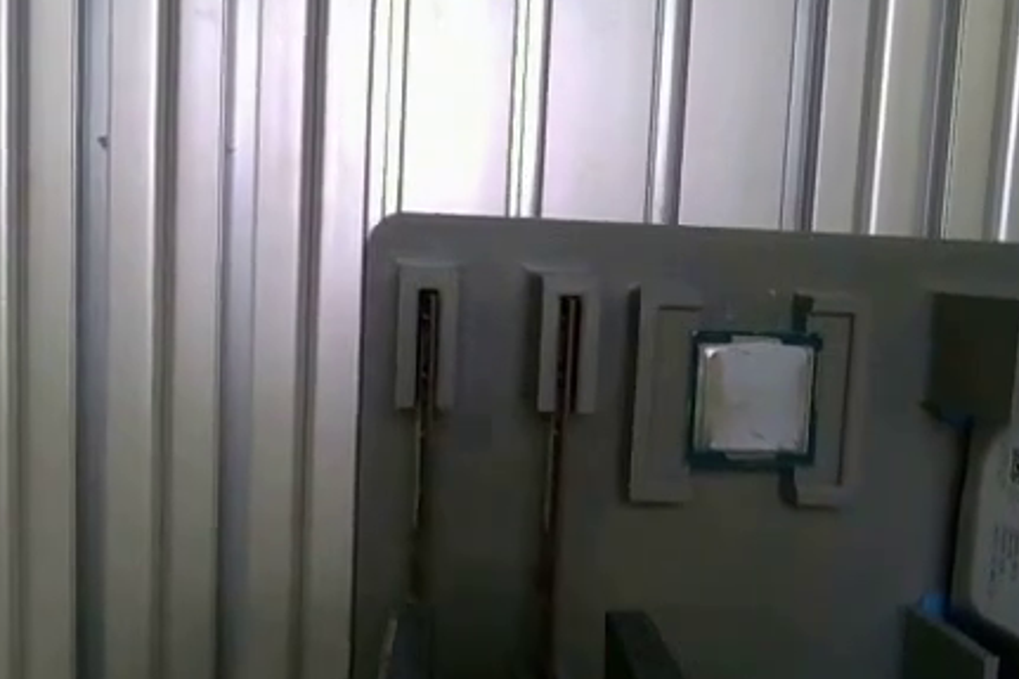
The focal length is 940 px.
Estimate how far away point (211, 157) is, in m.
0.253
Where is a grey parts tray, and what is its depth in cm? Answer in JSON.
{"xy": [776, 573], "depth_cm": 26.6}
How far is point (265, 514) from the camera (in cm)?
26.4
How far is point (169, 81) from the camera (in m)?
0.252
